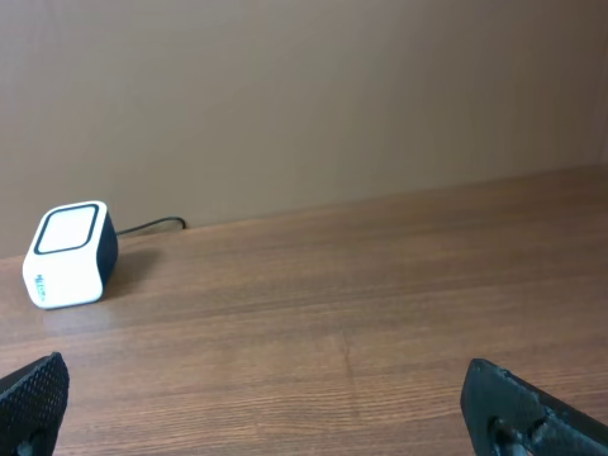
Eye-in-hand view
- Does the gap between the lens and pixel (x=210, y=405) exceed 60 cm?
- Nope.
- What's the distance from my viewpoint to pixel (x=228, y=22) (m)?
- 0.50 m.
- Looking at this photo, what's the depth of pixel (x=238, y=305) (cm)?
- 43 cm.
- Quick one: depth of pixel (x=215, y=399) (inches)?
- 13 in.
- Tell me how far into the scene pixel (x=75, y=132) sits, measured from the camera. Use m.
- 0.54 m.
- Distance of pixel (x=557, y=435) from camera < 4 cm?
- Nope.
